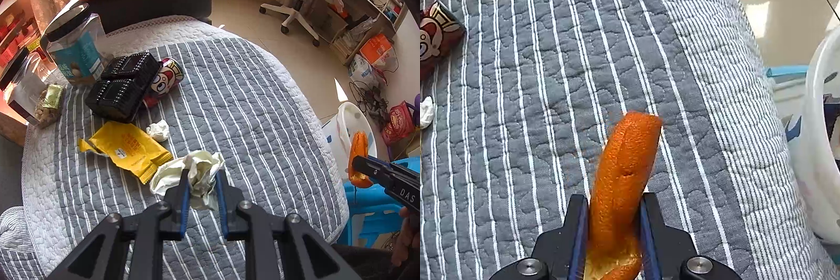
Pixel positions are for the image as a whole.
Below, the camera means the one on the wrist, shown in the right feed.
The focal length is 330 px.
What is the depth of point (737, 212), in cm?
20.7
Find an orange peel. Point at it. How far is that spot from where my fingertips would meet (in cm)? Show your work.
Where the fingertips would meet: pixel (616, 211), depth ≈ 12.9 cm
Orange peel: pixel (626, 167), depth ≈ 10.9 cm
Ahead = object depth − fingertip depth = 10.9 − 12.9 = -2.0 cm
Right of the fingertips ≈ 0.3 cm
Down from the fingertips ≈ -2.1 cm
Straight-line distance = √(ahead² + right² + down²) = √((-2.0)² + 0.3² + (-2.1)²) = 2.9 cm
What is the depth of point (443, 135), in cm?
29.6
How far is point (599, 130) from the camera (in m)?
0.258
